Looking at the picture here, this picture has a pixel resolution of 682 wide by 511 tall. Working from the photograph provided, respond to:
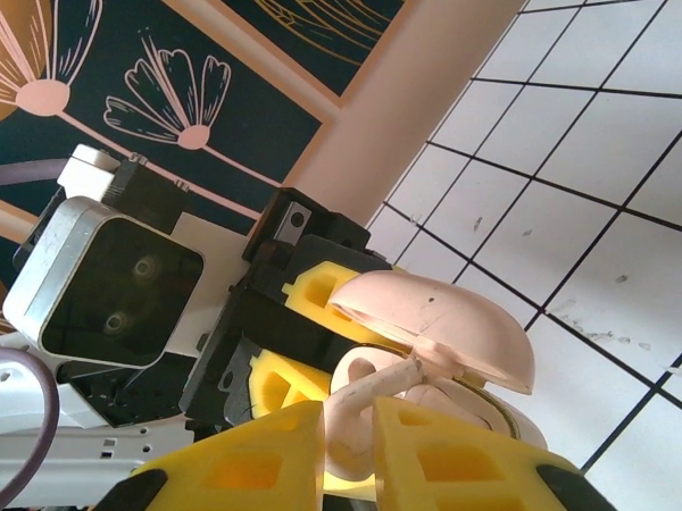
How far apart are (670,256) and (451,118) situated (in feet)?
1.142

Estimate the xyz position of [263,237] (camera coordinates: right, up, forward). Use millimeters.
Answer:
(-29, 7, 166)

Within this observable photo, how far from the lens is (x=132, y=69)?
535mm

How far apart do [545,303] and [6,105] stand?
604 millimetres

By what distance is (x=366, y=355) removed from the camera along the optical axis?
121 mm

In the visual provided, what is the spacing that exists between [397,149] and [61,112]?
1.464 ft

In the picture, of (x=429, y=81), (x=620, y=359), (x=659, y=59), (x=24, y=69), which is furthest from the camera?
(x=429, y=81)

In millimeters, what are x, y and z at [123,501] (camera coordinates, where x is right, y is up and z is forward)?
(-28, -32, 57)

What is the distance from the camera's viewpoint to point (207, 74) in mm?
565

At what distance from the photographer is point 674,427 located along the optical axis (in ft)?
0.861

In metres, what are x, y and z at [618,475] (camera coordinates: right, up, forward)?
(0.170, -0.134, 0.272)

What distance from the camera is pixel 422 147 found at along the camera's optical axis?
619mm

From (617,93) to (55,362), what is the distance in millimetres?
489

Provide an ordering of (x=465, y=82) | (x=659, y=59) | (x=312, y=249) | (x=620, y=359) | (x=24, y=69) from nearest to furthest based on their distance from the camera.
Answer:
1. (x=312, y=249)
2. (x=620, y=359)
3. (x=659, y=59)
4. (x=24, y=69)
5. (x=465, y=82)

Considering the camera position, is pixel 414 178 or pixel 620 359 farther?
pixel 414 178

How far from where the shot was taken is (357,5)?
593 mm

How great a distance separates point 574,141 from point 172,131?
467 mm

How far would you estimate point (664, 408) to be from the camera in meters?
0.270

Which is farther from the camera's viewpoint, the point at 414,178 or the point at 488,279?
the point at 414,178

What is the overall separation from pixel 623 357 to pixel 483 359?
263mm

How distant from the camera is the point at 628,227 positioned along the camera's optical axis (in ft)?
1.115

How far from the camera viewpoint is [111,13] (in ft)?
1.661

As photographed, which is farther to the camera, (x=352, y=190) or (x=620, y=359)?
(x=352, y=190)
